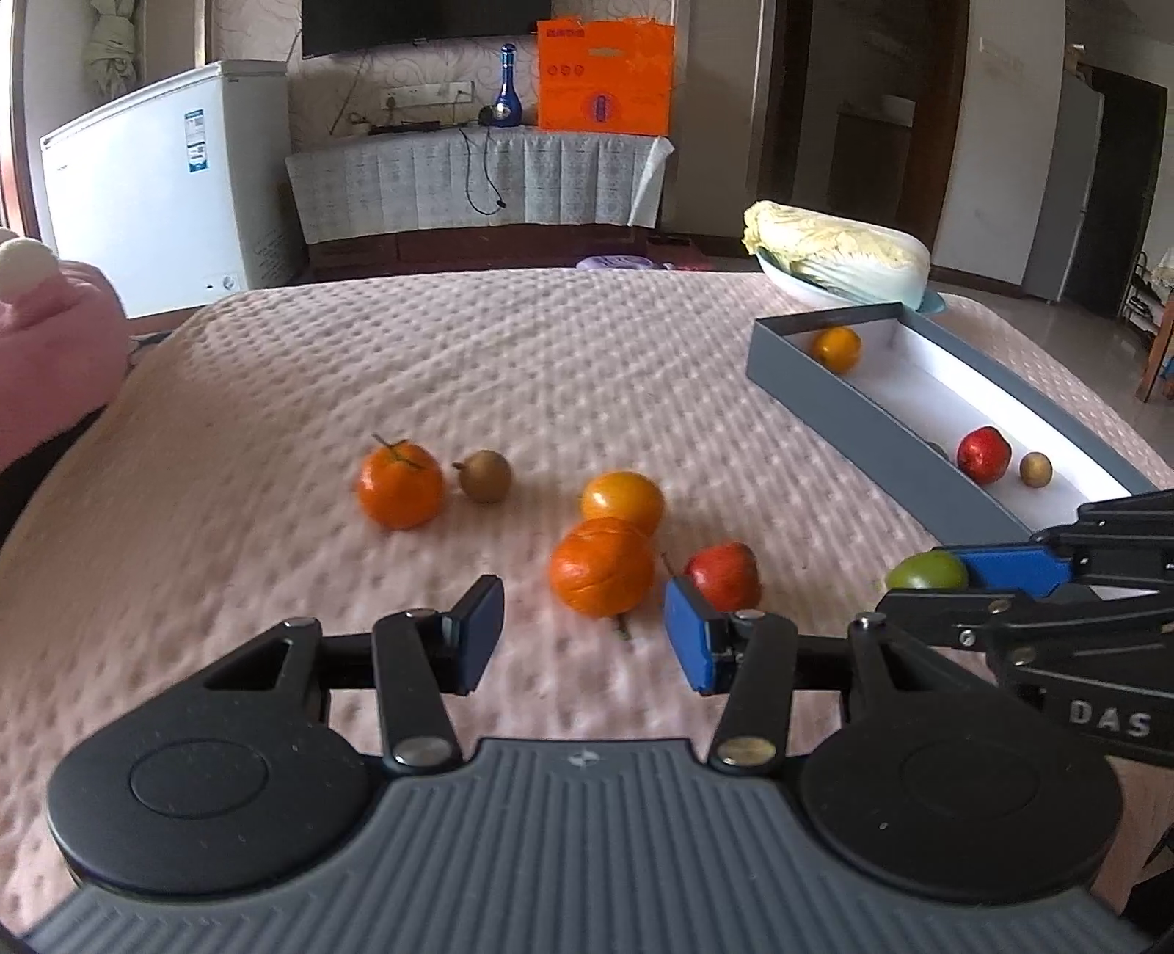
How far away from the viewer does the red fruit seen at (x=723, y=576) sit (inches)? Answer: It's roughly 7.5 in from the lens.
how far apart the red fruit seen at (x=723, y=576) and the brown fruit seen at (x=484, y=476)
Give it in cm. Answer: ~11.4 cm
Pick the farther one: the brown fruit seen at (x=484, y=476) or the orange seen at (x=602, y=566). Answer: The brown fruit is the farther one.
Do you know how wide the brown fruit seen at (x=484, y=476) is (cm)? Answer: I'd estimate 2.5 cm.
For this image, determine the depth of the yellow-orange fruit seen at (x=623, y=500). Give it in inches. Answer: It's roughly 8.8 in from the lens.
